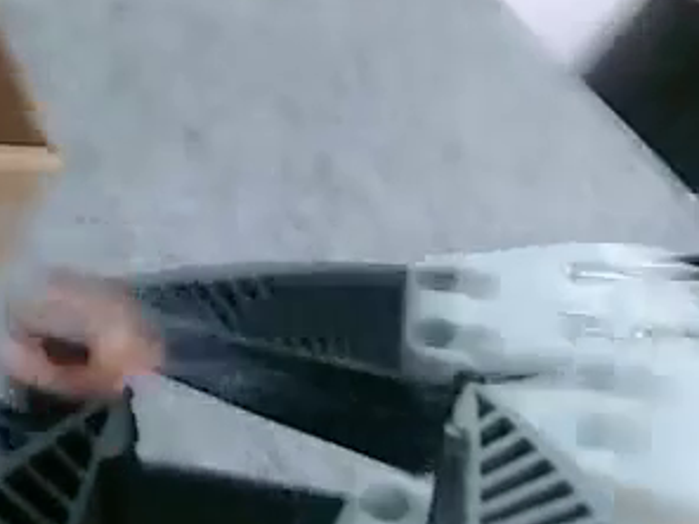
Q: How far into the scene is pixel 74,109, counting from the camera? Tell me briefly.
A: Seen from the camera, pixel 74,109 lies at a depth of 15.3 inches.
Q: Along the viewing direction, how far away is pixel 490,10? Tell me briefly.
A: Pixel 490,10 appears at a camera distance of 27.6 inches.
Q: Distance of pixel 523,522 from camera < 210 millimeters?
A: Yes.
